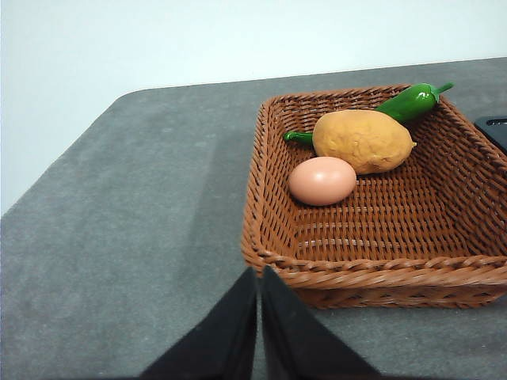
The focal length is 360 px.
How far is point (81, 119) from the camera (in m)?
0.733
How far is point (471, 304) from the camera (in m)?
0.235
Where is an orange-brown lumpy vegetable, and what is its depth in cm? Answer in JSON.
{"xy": [363, 140], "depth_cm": 32.6}
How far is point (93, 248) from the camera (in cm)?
32.0
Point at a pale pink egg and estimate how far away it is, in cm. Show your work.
Location: (322, 180)
Edge pixels: (289, 181), (356, 181)
Span in the image = 356 - 289 = 67 px
Real span: about 5.8 cm
Depth = focal length * real span / span in the image = 360 * 5.8 / 67 = 31.2 cm
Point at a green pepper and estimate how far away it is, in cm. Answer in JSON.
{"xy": [409, 101], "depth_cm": 36.8}
